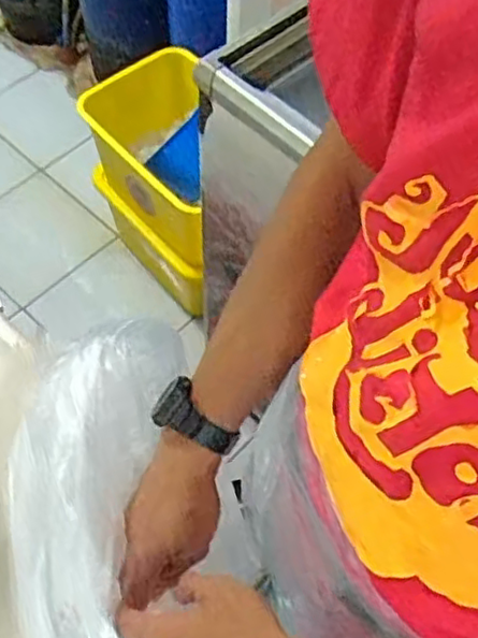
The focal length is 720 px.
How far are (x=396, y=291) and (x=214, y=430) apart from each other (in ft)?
0.745

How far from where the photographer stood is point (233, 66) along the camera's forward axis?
901 millimetres

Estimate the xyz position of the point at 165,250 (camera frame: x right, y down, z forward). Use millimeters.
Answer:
(-159, -149, 1560)

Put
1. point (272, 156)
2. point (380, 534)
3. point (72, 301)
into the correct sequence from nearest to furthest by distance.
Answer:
point (380, 534) → point (272, 156) → point (72, 301)

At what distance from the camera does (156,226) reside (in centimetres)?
151.4

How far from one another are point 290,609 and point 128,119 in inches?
44.90

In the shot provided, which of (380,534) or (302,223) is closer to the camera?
(380,534)

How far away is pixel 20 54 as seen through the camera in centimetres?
214.9

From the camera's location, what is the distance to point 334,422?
38.4cm

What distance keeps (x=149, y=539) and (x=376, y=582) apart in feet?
0.708

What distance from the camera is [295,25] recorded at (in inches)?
37.31

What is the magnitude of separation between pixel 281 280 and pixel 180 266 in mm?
1058

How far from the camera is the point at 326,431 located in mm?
392

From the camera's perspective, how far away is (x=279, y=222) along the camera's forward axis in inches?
19.84

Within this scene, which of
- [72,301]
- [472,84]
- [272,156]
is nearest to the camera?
[472,84]

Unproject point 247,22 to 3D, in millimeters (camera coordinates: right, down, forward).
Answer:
(15, -536, 1292)

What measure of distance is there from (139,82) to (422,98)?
130.1 centimetres

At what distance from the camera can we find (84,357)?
585 millimetres

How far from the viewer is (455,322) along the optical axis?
1.024 feet

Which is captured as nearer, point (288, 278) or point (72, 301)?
point (288, 278)

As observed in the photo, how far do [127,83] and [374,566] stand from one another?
1.311 metres

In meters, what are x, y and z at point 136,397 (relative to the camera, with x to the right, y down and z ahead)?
(-0.086, 0.067, 0.606)

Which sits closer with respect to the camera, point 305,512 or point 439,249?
point 439,249
